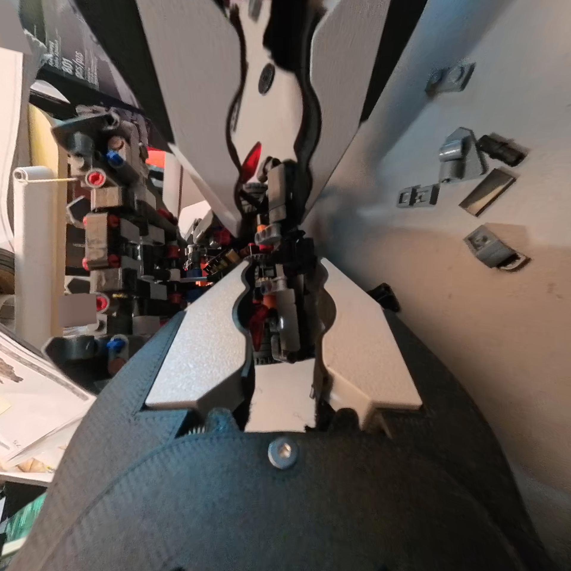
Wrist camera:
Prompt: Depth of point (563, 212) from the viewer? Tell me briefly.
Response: The distance from the camera to point (563, 212) is 7.8 cm.

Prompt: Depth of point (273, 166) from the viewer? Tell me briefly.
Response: The distance from the camera to point (273, 166) is 14.3 cm.

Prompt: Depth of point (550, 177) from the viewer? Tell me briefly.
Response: The distance from the camera to point (550, 177) is 8.0 cm.

